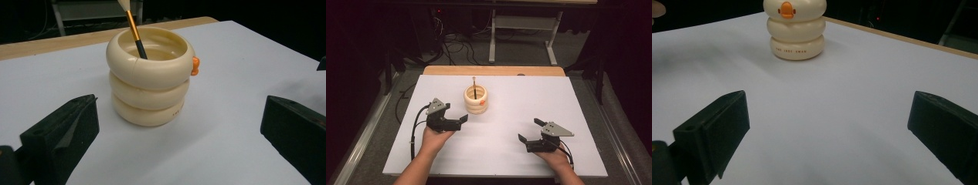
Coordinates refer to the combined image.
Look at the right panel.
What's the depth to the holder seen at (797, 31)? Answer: 25.7 centimetres
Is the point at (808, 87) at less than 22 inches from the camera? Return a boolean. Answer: true
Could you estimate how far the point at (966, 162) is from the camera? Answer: 6.3 centimetres
